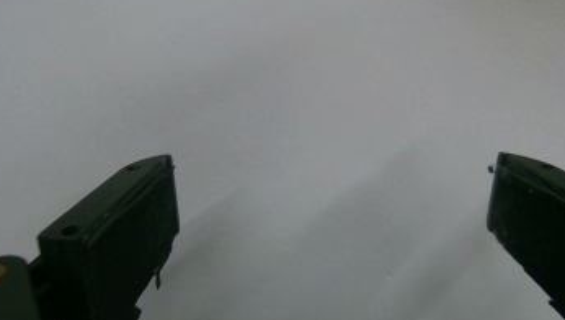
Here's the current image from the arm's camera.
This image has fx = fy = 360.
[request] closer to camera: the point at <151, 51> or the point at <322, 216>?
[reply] point at <322, 216>
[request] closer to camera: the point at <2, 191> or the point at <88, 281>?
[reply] point at <88, 281>
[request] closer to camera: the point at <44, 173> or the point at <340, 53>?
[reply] point at <44, 173>
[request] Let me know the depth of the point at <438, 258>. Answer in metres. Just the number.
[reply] 0.115
